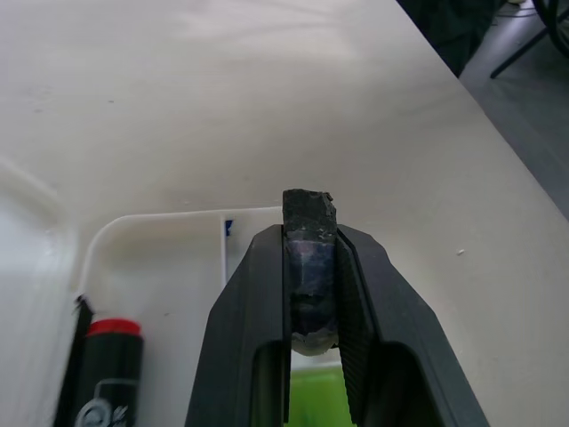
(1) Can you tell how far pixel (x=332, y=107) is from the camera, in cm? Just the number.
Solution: 21.4
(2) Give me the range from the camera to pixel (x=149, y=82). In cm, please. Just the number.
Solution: 21.6
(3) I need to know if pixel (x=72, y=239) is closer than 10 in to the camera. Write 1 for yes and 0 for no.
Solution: 1
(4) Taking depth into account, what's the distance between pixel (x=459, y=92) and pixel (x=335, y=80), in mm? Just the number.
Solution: 86
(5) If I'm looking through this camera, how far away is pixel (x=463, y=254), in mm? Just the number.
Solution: 155
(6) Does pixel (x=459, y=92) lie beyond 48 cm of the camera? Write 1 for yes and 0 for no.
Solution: 0
